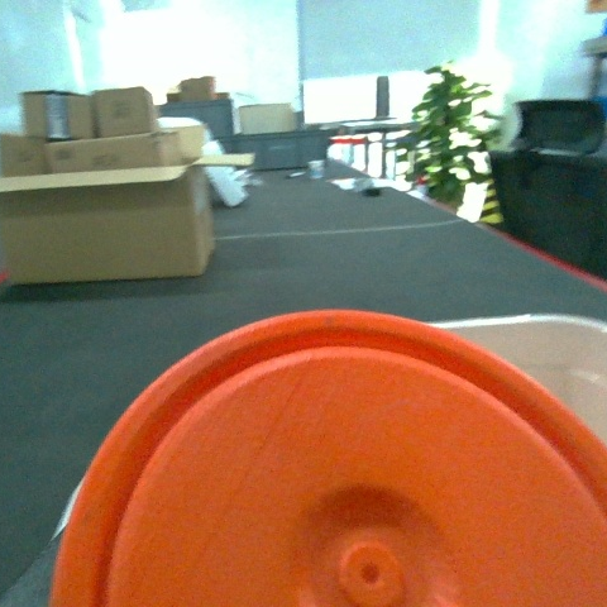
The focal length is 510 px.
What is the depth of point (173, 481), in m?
0.072
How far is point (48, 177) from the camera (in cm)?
106.3
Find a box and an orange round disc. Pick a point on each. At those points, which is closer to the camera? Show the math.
Box: pixel (125, 110), depth ≈ 110.0 cm
Orange round disc: pixel (325, 458), depth ≈ 7.5 cm
Depths: 7.5 < 110.0
Answer: orange round disc
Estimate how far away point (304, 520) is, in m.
0.074
